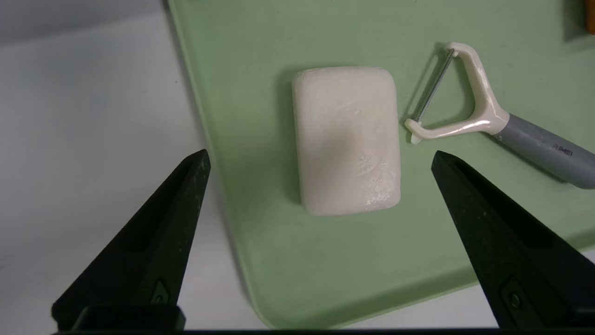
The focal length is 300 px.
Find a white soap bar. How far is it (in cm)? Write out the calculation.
Pixel: (344, 96)
Opposite edges: (343, 67), (351, 213)
Size in the image = sqrt((351 - 343)**2 + (213 - 67)**2) = 146 px
Real size ~ 8.6 cm
Distance from the camera = focal length * real size / size in the image = 300 * 8.6 / 146 = 17.7 cm
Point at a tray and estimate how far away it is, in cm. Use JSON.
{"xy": [335, 270], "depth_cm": 20.7}
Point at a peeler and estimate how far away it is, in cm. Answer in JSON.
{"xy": [563, 158], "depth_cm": 19.5}
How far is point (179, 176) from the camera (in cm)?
10.2
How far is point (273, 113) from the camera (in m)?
0.197
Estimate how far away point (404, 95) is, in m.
0.205
